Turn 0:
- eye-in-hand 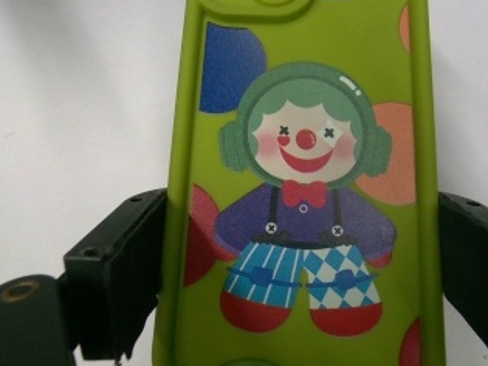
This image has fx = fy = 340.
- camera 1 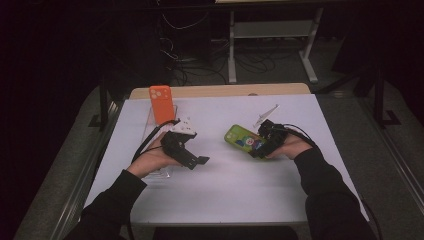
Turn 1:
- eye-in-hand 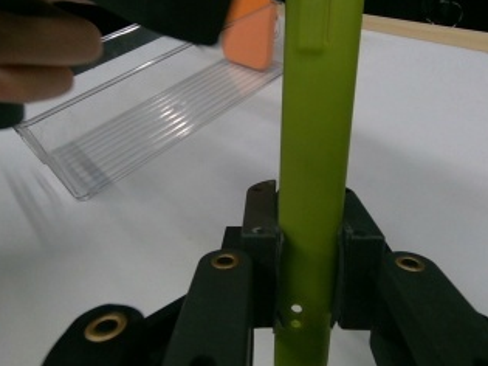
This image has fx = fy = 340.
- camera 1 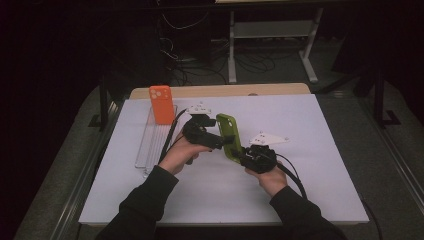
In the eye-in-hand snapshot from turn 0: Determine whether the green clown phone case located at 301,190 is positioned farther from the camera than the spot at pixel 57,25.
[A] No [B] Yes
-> [A] No
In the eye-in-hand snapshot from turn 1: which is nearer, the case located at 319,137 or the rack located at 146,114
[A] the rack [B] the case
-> [B] the case
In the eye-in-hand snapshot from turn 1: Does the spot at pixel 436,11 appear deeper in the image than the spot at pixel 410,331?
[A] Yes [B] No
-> [A] Yes
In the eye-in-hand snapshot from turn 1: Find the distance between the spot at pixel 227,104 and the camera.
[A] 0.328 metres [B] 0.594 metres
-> [A] 0.328 metres
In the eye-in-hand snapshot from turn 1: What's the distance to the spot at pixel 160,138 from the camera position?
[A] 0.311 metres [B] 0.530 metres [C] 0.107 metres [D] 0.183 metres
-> [A] 0.311 metres
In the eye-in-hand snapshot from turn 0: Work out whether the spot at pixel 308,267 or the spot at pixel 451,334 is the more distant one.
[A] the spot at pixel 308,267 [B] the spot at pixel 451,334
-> [B] the spot at pixel 451,334
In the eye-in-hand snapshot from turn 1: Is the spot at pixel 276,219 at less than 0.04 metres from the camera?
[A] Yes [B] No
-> [B] No
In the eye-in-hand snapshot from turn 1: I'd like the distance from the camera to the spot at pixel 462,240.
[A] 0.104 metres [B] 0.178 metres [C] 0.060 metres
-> [B] 0.178 metres
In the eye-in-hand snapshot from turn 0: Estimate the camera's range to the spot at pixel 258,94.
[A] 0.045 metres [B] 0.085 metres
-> [B] 0.085 metres
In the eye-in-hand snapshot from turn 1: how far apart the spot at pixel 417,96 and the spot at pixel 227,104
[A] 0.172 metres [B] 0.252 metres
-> [A] 0.172 metres
